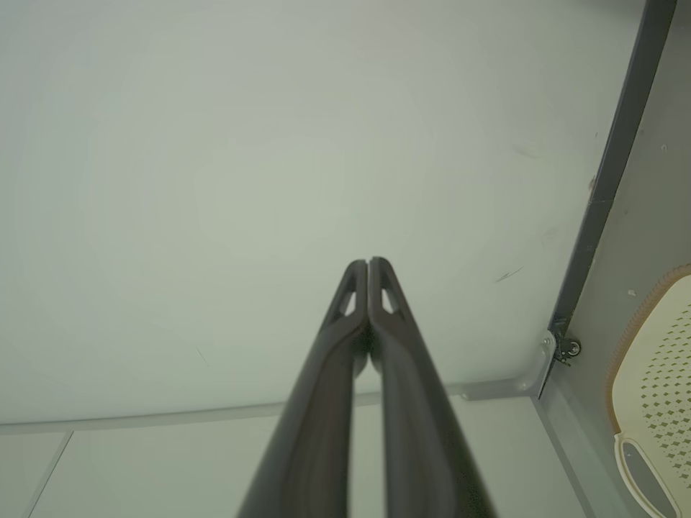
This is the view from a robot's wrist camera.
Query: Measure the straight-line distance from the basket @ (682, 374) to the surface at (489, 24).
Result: 53.2 cm
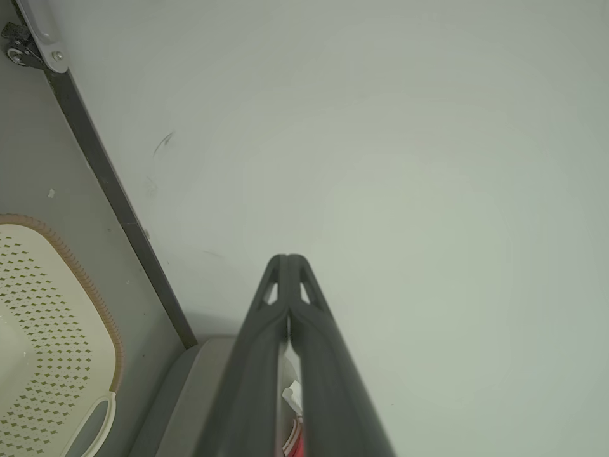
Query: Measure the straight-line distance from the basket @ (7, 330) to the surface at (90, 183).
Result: 29.3 cm
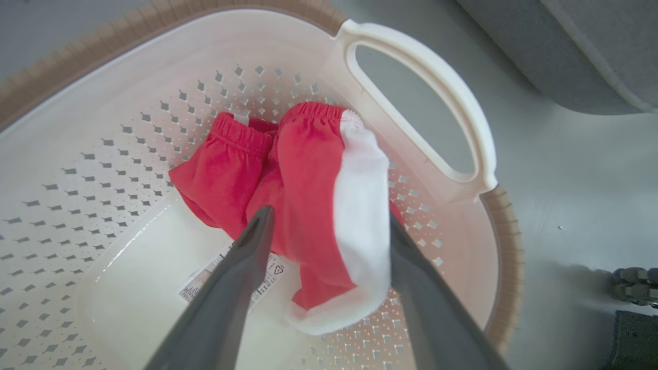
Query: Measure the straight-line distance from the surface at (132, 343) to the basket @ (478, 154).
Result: 29.3 cm
